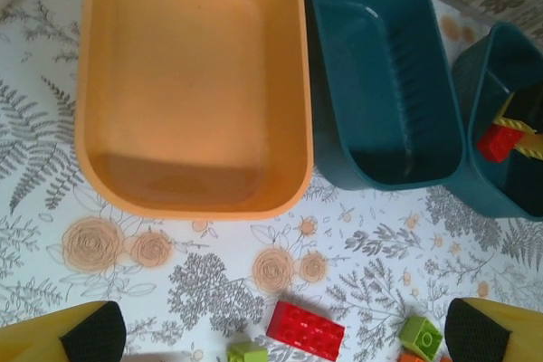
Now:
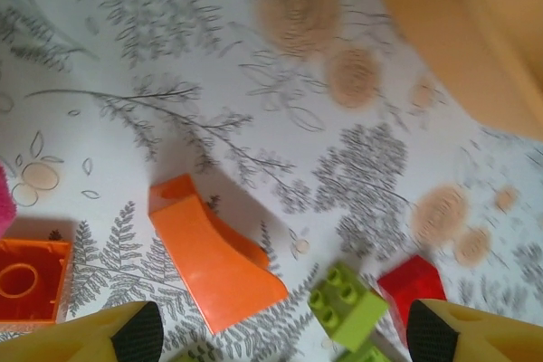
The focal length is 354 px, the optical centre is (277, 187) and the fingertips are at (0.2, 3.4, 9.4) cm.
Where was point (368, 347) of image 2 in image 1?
out of view
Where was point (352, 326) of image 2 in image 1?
out of view
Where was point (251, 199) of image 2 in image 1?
[143, 355]
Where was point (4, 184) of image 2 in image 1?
out of view
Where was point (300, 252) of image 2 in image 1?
[199, 359]
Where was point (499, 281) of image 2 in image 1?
[353, 269]
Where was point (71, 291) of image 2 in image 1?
out of view
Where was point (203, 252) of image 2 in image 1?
out of view
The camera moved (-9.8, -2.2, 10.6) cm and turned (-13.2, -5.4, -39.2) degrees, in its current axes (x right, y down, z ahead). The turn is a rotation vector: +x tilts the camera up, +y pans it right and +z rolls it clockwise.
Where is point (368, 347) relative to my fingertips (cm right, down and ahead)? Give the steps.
Same point in image 1: out of view, so can't triangulate
Depth by eye ≈ 21.7 cm
Right of the camera ≈ 5.7 cm
Down from the camera ≈ 10.0 cm
Offset = (right, down, depth) - fingertips = (5.7, 10.0, 21.7) - (0.2, 3.4, 9.4) = (5.5, 6.6, 12.3) cm
Between the fingers? no
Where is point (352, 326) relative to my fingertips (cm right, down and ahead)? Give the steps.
Same point in image 1: out of view, so can't triangulate
Depth by eye ≈ 17.8 cm
Right of the camera = (x - centre x) * depth / focal length = (352 - 277) * 17.8 / 354 = 3.8 cm
Down from the camera = (y - centre y) * depth / focal length = (326 - 187) * 17.8 / 354 = 7.0 cm
Offset = (right, down, depth) - fingertips = (3.8, 7.0, 17.8) - (0.2, 3.4, 9.4) = (3.6, 3.6, 8.4) cm
Between the fingers? no
